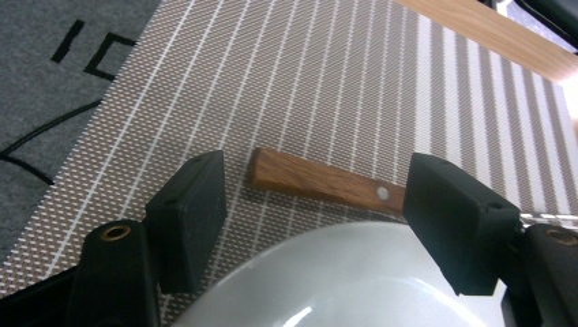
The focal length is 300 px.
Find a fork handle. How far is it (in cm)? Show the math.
Position in the image: (321, 184)
Endpoints: (323, 199), (329, 166)
Apparent size = √((329 - 323)² + (199 - 166)²) = 34 px
Actual size ≈ 1.5 cm
Distance from the camera = focal length · actual size / apparent size = 300 · 1.5 / 34 = 13.2 cm
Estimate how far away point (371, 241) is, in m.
0.120
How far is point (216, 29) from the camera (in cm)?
15.4
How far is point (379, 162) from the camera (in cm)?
15.7
